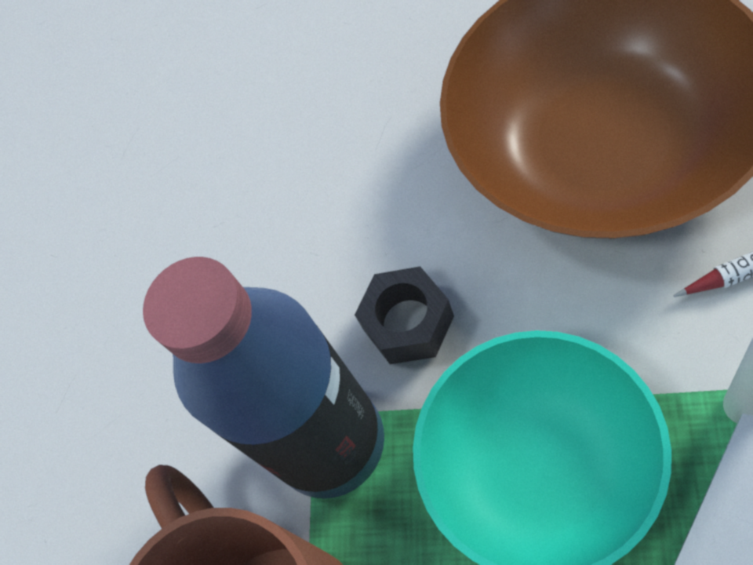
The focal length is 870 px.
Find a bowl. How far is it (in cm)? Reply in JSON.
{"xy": [542, 453], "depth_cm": 37.5}
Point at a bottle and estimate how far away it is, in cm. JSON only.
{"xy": [264, 377], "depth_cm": 28.0}
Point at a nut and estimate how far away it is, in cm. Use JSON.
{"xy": [394, 294], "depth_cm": 41.5}
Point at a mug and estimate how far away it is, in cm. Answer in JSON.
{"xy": [215, 530], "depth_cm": 33.0}
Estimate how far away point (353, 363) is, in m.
0.416
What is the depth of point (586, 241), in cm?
41.7
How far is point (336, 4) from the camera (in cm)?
51.5
